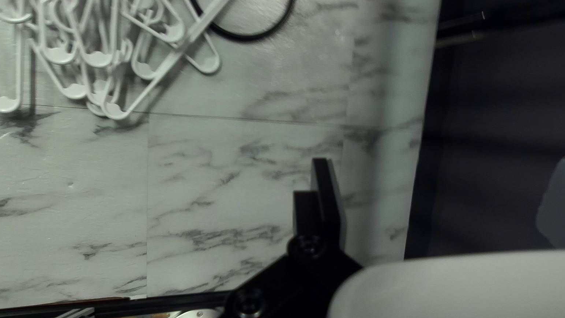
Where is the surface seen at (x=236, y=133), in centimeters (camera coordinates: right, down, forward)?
(-6.9, -3.9, 58.8)

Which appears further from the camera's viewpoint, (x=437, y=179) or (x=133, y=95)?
(x=437, y=179)

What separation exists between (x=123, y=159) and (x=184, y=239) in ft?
0.482

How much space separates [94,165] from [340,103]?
385 millimetres

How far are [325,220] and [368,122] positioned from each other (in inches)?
22.85

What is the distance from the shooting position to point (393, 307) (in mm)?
67

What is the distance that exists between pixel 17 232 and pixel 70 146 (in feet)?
0.429

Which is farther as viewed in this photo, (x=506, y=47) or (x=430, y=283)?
(x=506, y=47)

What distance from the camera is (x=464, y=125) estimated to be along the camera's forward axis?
0.787m

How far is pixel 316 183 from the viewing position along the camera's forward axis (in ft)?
0.410

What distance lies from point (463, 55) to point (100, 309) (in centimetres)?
81.8

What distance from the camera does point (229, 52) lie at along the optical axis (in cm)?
57.3

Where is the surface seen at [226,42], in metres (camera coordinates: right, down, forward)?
(-0.082, -0.168, 0.570)

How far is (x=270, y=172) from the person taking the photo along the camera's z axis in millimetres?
613

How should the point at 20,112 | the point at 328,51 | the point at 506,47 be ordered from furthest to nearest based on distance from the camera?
the point at 506,47 → the point at 328,51 → the point at 20,112

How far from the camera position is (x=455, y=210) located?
0.788m

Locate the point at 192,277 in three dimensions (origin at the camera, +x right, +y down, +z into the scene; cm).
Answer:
(-13.8, 18.2, 58.6)

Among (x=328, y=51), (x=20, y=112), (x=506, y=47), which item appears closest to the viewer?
(x=20, y=112)

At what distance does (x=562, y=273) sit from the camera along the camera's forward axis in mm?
72

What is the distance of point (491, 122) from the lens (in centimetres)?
73.2

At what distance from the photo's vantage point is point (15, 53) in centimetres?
47.8

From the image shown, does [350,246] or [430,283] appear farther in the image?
[350,246]

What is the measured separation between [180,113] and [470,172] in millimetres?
559
